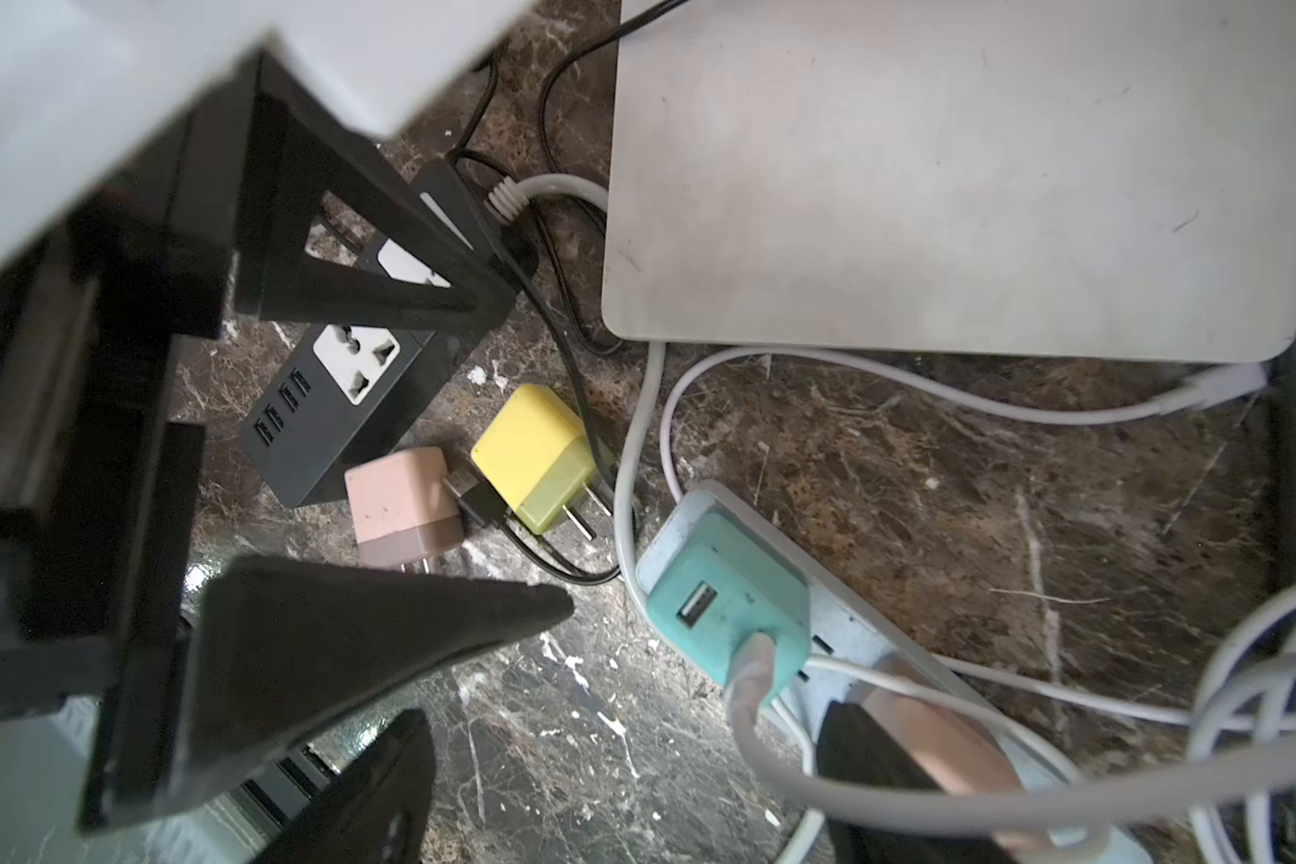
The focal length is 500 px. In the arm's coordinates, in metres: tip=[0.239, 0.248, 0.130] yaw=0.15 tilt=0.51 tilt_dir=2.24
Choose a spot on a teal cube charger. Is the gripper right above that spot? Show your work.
Teal cube charger: pixel (728, 591)
Going straight down, the gripper lands at: (672, 646)
Offset right in the picture ≈ 0.016 m
Offset up in the picture ≈ 0.016 m
Picture right, in the arm's axes = (cos(yaw), sin(yaw)) = (cos(0.15), sin(0.15)) = (0.989, 0.149)
Picture up, in the arm's axes = (-sin(yaw), cos(yaw)) = (-0.149, 0.989)
Move = offset right * picture right + offset up * picture up = 0.016 * (0.989, 0.149) + 0.016 * (-0.149, 0.989) = (0.013, 0.018) m
Target = tip + move = (0.239, 0.248) + (0.013, 0.018) = (0.252, 0.266) m
Length of the move = sqrt(0.013^2 + 0.018^2) = 0.022 m
Lined up (within 0.02 m)? 0.022 >= 0.02, so no
